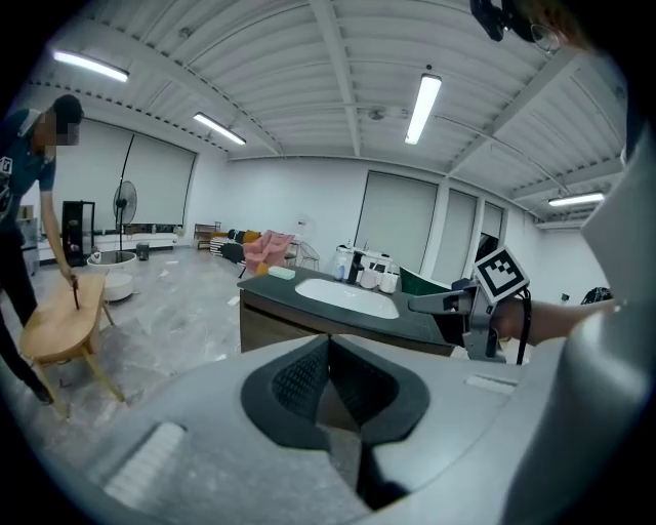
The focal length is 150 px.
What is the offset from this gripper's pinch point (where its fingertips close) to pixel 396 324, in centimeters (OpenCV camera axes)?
(22.1, 15.8, 36.4)

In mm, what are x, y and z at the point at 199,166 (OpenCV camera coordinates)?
(-3283, -2433, 2896)

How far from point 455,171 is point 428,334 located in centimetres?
337.7

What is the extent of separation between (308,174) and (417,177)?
96.48 inches

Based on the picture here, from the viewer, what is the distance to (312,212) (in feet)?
11.055

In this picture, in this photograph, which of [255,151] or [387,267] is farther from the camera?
[255,151]

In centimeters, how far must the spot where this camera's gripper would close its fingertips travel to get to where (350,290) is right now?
62.4

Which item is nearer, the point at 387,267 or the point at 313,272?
the point at 313,272

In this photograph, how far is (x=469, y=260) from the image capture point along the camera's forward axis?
269.8 centimetres

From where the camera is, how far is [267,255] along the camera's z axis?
7.064 ft

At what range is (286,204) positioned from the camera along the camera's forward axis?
3475 millimetres

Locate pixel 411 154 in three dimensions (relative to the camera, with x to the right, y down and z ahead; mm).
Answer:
(1660, -2138, 2492)

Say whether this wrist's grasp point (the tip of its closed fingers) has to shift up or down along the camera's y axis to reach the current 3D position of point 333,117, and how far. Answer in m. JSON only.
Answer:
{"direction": "up", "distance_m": 2.398}

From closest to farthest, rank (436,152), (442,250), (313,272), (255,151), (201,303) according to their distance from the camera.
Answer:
(313,272)
(201,303)
(436,152)
(442,250)
(255,151)

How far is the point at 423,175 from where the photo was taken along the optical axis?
278.0cm

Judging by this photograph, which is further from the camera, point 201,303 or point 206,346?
point 201,303

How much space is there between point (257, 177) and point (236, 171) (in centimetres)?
87.6

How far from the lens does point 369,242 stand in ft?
10.782

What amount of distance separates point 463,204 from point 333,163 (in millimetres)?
3092

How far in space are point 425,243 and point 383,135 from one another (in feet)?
7.604

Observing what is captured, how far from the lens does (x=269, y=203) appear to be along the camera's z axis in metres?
3.566

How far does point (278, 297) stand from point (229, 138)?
4.415 meters

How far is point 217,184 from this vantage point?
3579mm

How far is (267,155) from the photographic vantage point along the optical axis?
10.689 feet

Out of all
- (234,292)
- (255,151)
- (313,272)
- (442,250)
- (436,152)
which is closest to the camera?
(313,272)

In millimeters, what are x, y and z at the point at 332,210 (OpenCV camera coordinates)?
(102, -1117, 3284)

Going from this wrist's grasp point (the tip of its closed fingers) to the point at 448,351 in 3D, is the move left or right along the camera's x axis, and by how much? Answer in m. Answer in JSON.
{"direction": "right", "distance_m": 0.379}
